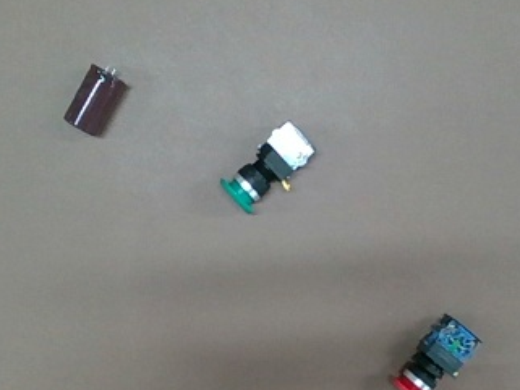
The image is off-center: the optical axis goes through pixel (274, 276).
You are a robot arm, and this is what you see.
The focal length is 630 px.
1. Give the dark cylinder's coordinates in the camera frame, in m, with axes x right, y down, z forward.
(-0.145, -0.143, 0.504)
